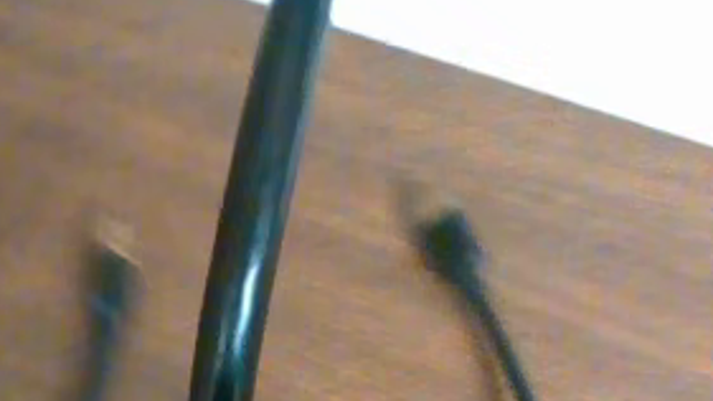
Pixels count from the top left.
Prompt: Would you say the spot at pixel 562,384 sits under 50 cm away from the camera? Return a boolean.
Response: true

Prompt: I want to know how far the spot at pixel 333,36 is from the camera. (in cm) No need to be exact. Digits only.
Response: 32

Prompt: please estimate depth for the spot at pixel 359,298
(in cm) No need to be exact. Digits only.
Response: 27

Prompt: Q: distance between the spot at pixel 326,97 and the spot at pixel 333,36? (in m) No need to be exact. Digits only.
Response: 0.03

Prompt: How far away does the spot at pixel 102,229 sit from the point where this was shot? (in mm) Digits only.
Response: 260

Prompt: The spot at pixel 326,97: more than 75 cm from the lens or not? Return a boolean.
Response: false

